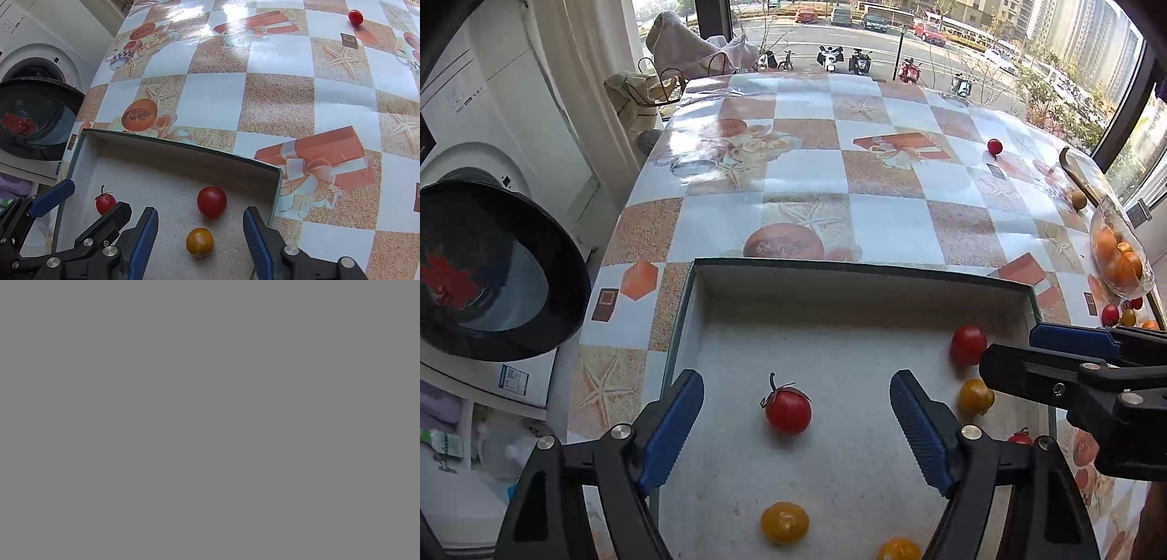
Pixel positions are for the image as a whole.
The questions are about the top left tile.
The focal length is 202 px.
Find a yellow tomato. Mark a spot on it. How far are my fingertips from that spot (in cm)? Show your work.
Where the fingertips would meet: pixel (201, 217), depth ≈ 12.9 cm
Yellow tomato: pixel (200, 241), depth ≈ 13.7 cm
Ahead = object depth - fingertip depth = 13.7 - 12.9 = 0.8 cm
Right of the fingertips ≈ -0.1 cm
Down from the fingertips ≈ 2.1 cm
Distance = √(ahead² + right² + down²) = √(0.8² + (-0.1)² + 2.1²) = 2.2 cm
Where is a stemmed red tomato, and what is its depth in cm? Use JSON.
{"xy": [105, 202], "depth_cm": 18.1}
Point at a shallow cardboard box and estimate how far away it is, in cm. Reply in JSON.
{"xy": [171, 147], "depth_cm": 16.0}
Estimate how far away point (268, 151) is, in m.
0.16
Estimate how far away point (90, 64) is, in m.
0.82
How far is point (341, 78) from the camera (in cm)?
14.5
